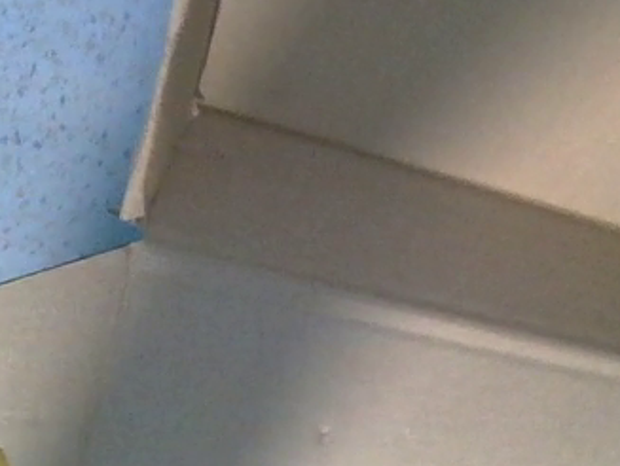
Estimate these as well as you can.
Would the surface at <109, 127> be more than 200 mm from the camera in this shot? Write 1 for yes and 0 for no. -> 1
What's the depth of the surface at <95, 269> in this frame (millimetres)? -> The surface at <95, 269> sits 237 mm from the camera.
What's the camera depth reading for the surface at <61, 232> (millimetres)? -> Along the camera's viewing axis, the surface at <61, 232> is 356 mm out.
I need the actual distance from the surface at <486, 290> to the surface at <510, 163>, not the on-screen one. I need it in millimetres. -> Measured in 3D, the distance from the surface at <486, 290> to the surface at <510, 163> is 50 mm.
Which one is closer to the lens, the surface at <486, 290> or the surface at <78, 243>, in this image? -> Comparing the surface at <486, 290> and the surface at <78, 243>, the smaller distance from the camera belongs to the surface at <486, 290>.
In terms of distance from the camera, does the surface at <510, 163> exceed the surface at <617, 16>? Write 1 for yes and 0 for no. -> 1
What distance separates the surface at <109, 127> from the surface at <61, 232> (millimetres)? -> The estimated distance from the surface at <61, 232> to the surface at <109, 127> is 57 mm.
